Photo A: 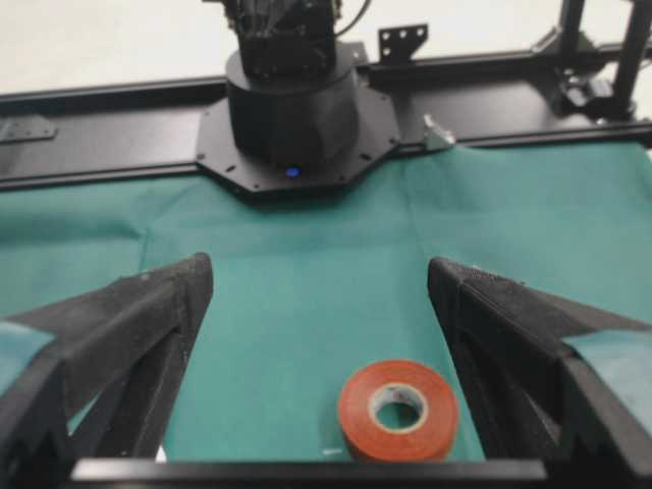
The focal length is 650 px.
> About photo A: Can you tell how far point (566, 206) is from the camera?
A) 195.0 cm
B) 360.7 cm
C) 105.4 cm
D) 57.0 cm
D) 57.0 cm
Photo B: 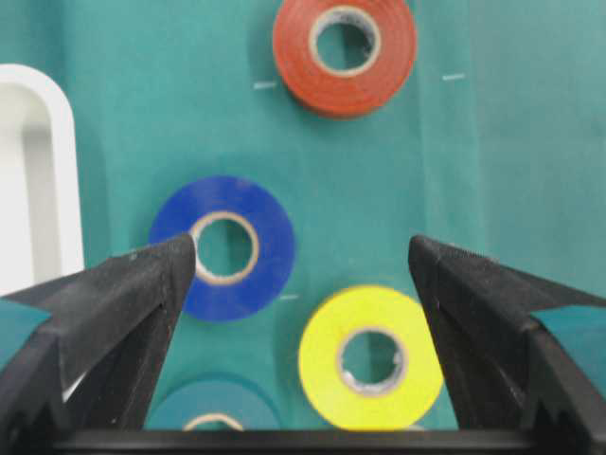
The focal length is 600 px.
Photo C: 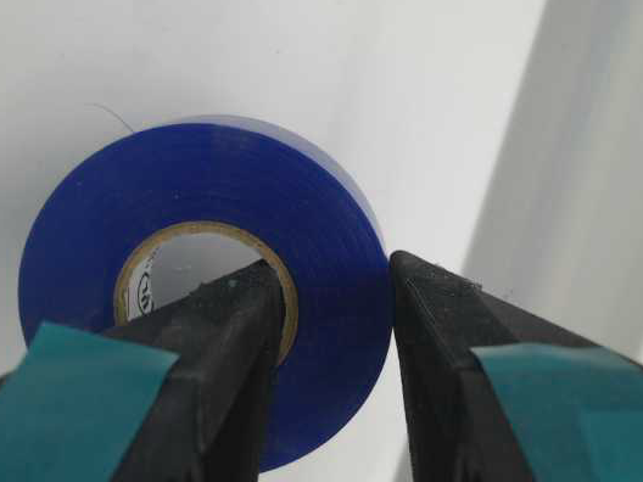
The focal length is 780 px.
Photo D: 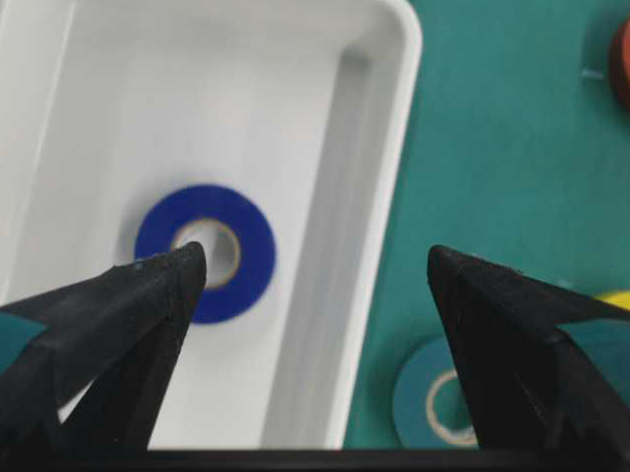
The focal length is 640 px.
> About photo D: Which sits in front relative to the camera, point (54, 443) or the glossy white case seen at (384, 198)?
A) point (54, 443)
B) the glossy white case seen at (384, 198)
A) point (54, 443)
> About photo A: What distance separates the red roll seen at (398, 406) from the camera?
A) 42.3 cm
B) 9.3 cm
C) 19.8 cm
A) 42.3 cm
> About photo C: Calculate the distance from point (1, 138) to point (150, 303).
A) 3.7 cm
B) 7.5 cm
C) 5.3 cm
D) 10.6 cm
B) 7.5 cm
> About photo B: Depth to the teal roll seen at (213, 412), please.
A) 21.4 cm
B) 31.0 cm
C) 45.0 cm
B) 31.0 cm
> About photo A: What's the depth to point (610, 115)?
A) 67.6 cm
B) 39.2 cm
A) 67.6 cm
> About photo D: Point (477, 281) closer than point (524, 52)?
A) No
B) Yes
B) Yes
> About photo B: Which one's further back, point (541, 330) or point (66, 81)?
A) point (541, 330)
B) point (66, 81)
B) point (66, 81)
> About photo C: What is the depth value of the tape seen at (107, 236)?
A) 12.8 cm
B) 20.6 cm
A) 12.8 cm
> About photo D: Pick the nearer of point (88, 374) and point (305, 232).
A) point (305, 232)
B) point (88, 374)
B) point (88, 374)
